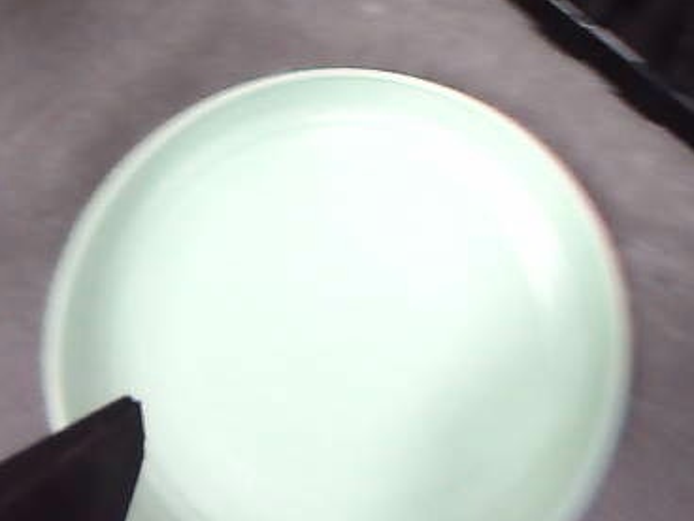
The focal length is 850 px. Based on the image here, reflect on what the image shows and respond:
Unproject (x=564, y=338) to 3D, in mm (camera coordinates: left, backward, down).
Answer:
(-86, -331, 31)

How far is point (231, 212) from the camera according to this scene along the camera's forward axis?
33.8 cm

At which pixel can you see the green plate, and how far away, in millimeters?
(334,353), 333 millimeters

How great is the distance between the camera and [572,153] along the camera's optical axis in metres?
0.37

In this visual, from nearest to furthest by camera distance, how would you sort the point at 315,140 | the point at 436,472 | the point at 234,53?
the point at 436,472 → the point at 315,140 → the point at 234,53

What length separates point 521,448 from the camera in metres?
0.32

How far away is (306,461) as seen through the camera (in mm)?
322

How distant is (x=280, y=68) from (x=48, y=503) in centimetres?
29.0

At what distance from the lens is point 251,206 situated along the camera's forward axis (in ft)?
1.12

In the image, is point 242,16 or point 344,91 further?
point 242,16

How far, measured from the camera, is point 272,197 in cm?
34.2

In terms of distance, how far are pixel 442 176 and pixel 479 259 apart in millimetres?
38

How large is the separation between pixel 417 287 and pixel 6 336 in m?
0.15

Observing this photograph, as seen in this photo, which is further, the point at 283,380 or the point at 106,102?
the point at 106,102

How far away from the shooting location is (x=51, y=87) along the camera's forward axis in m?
0.36

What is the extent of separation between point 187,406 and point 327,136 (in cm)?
11.6

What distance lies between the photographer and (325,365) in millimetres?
332

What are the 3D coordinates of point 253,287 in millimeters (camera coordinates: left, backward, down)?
(36, -336, 10)
